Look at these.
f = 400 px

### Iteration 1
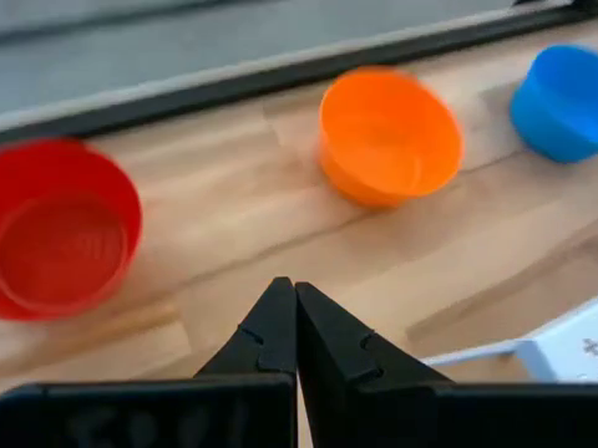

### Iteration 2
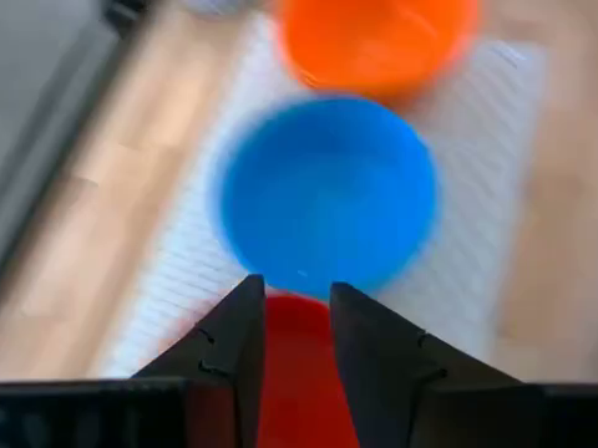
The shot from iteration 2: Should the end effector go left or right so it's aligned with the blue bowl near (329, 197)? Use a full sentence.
Relative to the gripper, the blue bowl near (329, 197) is on the right.
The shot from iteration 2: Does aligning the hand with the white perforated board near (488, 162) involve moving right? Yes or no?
Yes.
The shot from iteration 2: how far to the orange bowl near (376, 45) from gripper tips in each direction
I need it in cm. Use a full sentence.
Getting the fingertips onto the orange bowl near (376, 45) requires moving 7 cm to the right, 8 cm up and 23 cm forward.
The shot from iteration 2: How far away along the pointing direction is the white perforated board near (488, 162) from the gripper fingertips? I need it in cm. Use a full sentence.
Along where the gripper points, the separation between its tips and the white perforated board near (488, 162) is 30 cm.
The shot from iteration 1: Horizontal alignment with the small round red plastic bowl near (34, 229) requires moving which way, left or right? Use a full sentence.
For alignment with the small round red plastic bowl near (34, 229), the direction of travel is left.
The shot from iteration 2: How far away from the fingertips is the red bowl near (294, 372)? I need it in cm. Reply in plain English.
Distance from the fingertips to the red bowl near (294, 372): 12 cm.
